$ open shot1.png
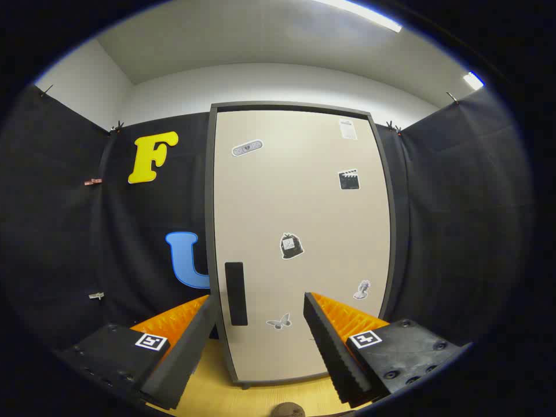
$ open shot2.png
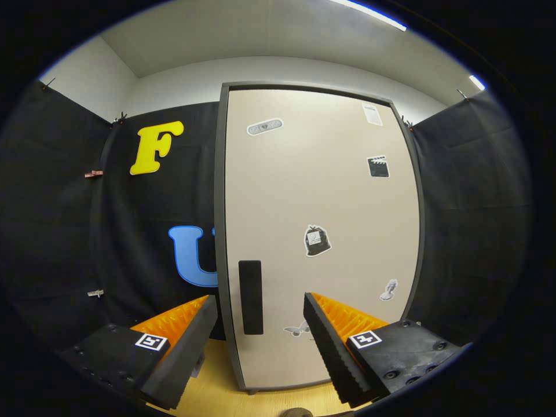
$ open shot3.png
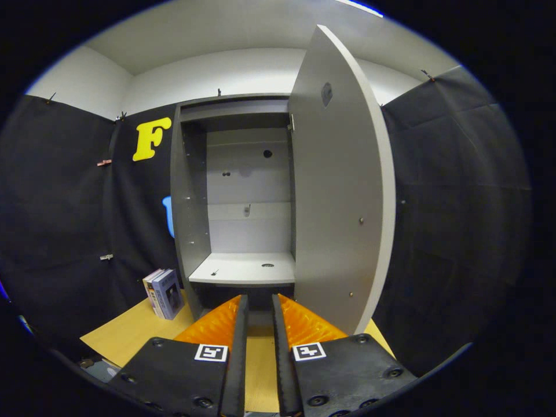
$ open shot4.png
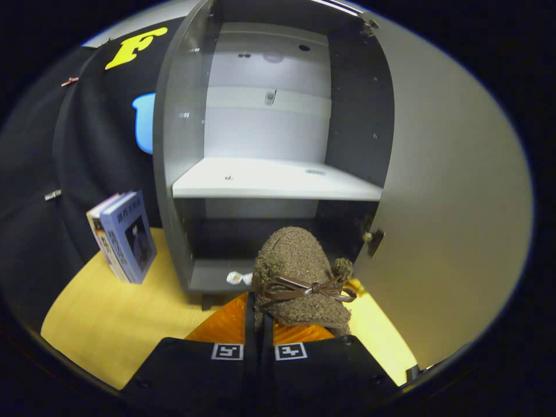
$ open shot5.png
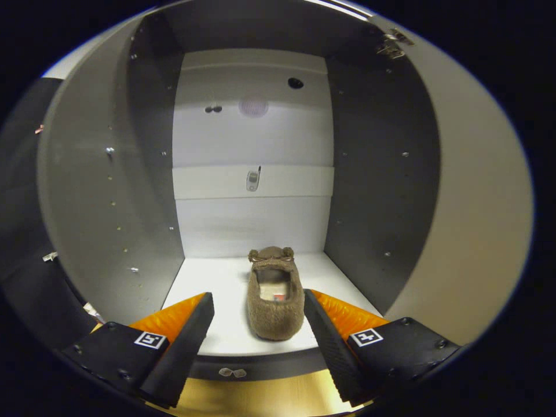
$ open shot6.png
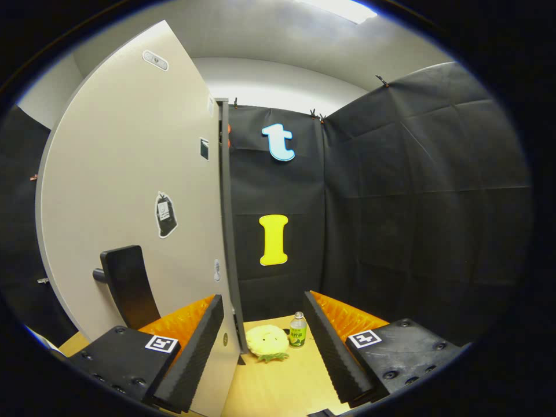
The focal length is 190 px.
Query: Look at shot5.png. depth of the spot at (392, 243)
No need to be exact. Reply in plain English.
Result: The camera is 22 cm from the spot at (392, 243).
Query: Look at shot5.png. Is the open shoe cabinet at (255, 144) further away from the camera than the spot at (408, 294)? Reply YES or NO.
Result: YES
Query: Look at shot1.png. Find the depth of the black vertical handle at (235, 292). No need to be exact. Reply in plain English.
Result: It's 30 cm away.
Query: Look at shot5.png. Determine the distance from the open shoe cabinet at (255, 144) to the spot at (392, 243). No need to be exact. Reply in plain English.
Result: Around 31 cm.
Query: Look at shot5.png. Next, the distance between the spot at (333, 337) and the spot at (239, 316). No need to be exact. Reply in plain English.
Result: I'd say 20 cm.
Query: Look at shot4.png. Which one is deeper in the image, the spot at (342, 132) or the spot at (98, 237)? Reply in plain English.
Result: I think the spot at (342, 132).
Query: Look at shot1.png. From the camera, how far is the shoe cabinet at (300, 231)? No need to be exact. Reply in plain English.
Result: About 32 cm.
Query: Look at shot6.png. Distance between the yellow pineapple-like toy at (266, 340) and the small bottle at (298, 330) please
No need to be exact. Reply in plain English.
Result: Around 12 cm, point to point.
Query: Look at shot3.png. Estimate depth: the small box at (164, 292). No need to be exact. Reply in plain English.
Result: Close to 56 cm.
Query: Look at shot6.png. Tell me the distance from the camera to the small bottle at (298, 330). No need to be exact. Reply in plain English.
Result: It's about 52 cm away.
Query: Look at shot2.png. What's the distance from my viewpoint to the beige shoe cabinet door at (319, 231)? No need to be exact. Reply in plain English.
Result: The depth is 27 cm.
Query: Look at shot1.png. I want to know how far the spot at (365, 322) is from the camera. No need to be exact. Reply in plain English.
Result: Around 9 cm.
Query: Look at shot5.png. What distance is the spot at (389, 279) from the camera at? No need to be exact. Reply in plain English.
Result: That's 22 cm.
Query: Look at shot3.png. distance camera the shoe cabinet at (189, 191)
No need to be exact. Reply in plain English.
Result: Depth: 55 cm.
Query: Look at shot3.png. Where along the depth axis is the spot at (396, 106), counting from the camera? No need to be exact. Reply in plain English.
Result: I'd say 84 cm.
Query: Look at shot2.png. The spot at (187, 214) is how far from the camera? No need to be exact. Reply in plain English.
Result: Close to 68 cm.
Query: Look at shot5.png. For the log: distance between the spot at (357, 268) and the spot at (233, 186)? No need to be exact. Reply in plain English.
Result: I get 30 cm.
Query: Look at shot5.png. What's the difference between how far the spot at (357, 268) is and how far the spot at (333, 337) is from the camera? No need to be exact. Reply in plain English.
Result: Around 24 cm, I think.
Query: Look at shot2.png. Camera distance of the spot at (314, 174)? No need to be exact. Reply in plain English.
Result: Around 28 cm.
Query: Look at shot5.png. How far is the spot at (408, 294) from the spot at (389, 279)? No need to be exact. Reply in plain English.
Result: My estimate is 5 cm.
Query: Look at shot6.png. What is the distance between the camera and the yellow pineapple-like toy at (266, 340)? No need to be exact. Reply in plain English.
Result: Somewhere near 49 cm.
